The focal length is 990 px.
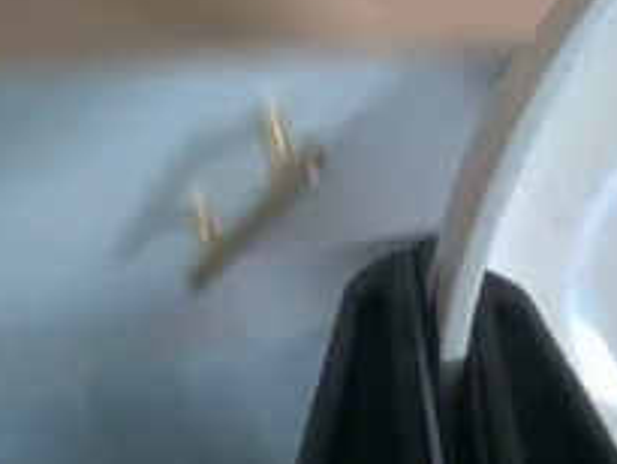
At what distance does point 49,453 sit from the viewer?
0.908 m

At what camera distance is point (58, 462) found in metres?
0.908

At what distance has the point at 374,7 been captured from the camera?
24.7 centimetres

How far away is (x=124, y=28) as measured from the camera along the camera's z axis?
0.215 m

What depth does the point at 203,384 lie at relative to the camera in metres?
0.979

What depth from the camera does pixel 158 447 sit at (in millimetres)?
950
